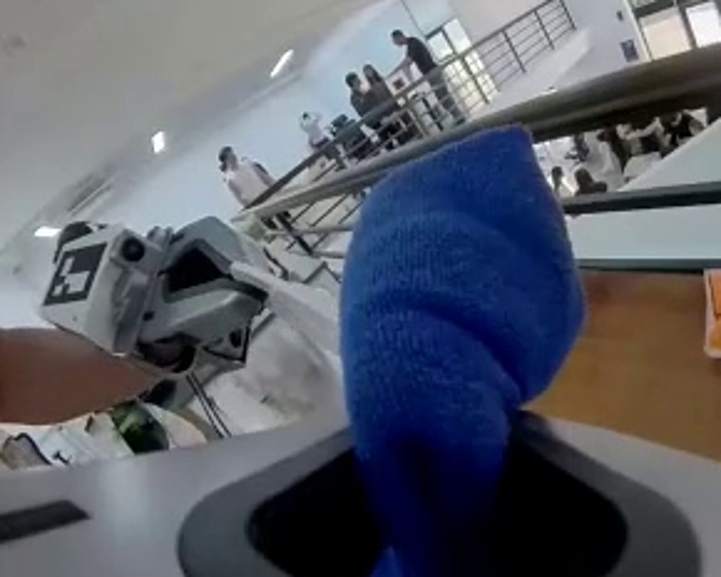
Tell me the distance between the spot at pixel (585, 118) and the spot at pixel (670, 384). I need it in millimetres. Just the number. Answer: 411
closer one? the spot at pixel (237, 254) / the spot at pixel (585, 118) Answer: spot at pixel (237, 254)
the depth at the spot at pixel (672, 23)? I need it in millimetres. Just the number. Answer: 4239
